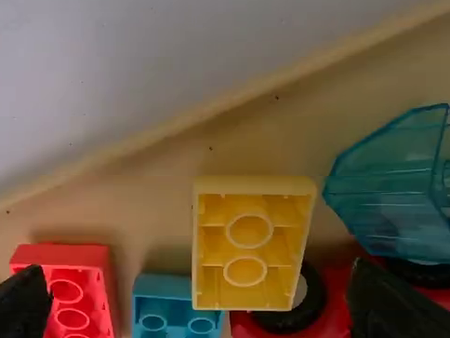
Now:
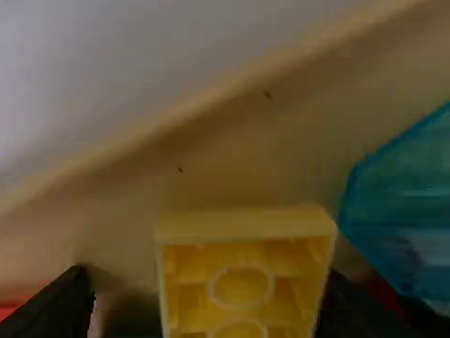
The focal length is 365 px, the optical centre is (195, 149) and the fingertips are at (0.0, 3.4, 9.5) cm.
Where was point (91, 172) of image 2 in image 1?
[146, 146]
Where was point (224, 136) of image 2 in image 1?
[244, 126]
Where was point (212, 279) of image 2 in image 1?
[230, 223]
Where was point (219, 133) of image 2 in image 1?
[241, 124]
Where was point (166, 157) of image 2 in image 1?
[201, 139]
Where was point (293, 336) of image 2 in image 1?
[285, 274]
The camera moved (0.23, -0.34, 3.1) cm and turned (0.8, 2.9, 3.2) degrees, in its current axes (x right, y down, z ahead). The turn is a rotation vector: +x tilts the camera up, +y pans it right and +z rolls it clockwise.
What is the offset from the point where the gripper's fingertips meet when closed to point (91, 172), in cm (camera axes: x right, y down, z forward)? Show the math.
In image 1: (146, 146)
Lens distortion: small
Without the rotation = (146, 146) rotated by (-0.8, -2.9, -3.2) degrees = (127, 154)
Shift in x = 127 - 91 = 36 px
Pixels from centre = 127 - 195 = -68 px
Depth = (focal length × move right - pixels from centre × move ahead) / shift = (365 × 0.23 - (-68) × 3.1) / 36 = (83.95 - (-210.8)) / 36 = 294.75 / 36 = 8.2 cm
Right of the camera = (x - centre x) × depth / focal length = (91 - 195) × 8.2 / 365 = -2.3 cm
Down from the camera = (y - centre y) × depth / focal length = (172 - 149) × 8.2 / 365 = 0.5 cm
Offset = (right, down, depth) - fingertips = (-2.3, 0.5, 8.2) - (0.0, 3.4, 9.5) = (-2.3, -2.9, -1.3) cm
Would the fingertips close on that exact spot? no
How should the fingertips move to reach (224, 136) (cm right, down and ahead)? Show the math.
In image 1: (244, 126)
Lens distortion: small
Without the rotation = (244, 126) rotated by (-0.8, -2.9, -3.2) degrees = (224, 129)
Shift in y = 129 - 136 = -7 px, too small to triangulate
Estimated depth ≈ 8.0 cm
Right of the camera = (x - centre x) × depth / focal length = (224 - 195) × 8.0 / 365 = 0.6 cm
Down from the camera = (y - centre y) × depth / focal length = (136 - 149) × 8.0 / 365 = -0.3 cm
Offset = (right, down, depth) - fingertips = (0.6, -0.3, 8.0) - (0.0, 3.4, 9.5) = (0.6, -3.7, -1.5) cm
Would the fingertips close on that exact spot? no
